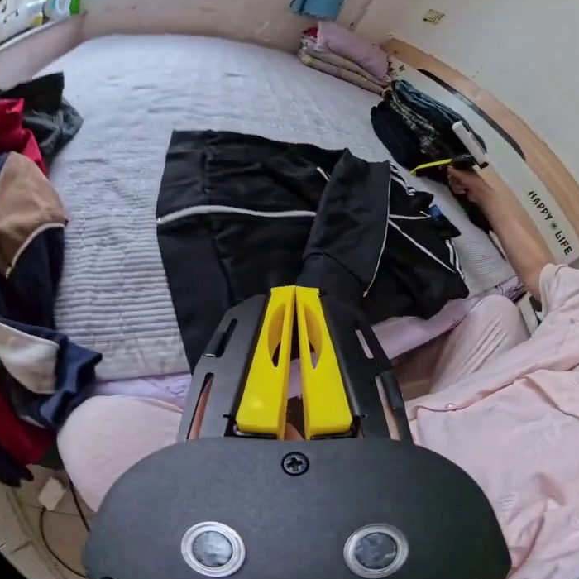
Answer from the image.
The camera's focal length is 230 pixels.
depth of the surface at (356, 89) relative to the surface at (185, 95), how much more approximately 754 millimetres
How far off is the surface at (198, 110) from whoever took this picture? approximately 526 millimetres
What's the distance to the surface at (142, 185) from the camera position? approximately 348 millimetres
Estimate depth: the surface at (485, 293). approximately 624 millimetres
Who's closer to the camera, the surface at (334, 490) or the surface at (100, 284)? the surface at (334, 490)
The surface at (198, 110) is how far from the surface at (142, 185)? approximately 376 millimetres
